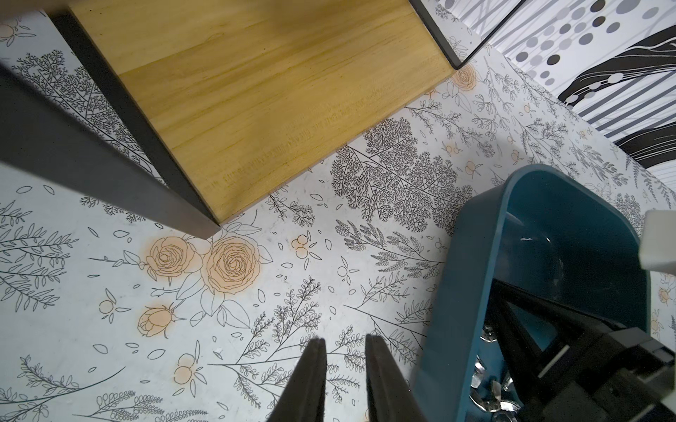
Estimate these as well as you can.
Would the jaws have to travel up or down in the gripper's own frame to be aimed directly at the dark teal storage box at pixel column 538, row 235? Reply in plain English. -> Move down.
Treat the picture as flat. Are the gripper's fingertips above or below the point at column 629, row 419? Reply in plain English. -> The gripper's fingertips appear above the point at column 629, row 419 in the picture.
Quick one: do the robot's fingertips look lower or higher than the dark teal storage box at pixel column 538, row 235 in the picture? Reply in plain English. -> The robot's fingertips are lower in the picture.
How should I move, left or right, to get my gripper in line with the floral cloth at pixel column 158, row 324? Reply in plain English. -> Left, as far as I can tell.
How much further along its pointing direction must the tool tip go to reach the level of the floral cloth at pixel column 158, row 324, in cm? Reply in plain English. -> The floral cloth at pixel column 158, row 324 is 4.6 cm ahead.
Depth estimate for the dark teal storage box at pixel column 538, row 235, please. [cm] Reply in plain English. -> Roughly 25.8 cm.
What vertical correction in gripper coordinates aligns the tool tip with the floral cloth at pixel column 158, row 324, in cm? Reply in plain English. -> The gripper should go 4.5 cm down.
